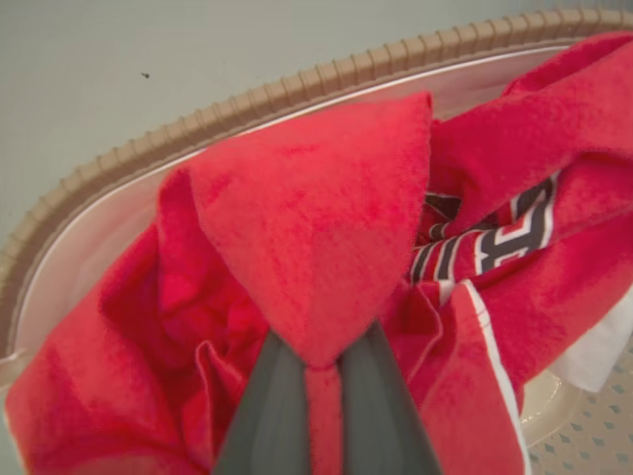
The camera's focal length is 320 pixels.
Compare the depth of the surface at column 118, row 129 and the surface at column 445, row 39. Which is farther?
The surface at column 118, row 129
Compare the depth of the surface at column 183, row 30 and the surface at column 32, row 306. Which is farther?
The surface at column 183, row 30
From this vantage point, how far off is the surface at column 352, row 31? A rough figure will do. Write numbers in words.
Thirty centimetres
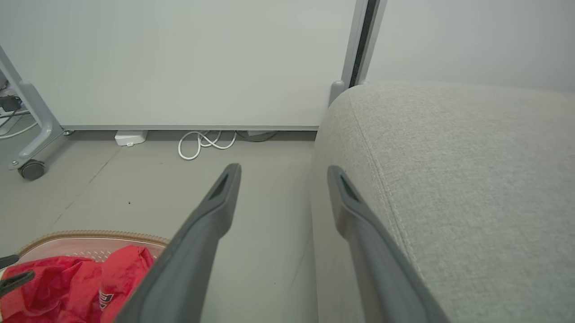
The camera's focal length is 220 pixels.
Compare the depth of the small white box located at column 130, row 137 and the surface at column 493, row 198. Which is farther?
The small white box located at column 130, row 137
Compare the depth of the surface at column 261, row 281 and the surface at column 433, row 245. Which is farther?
The surface at column 261, row 281
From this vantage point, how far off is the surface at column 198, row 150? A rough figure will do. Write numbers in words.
Seventy-six centimetres
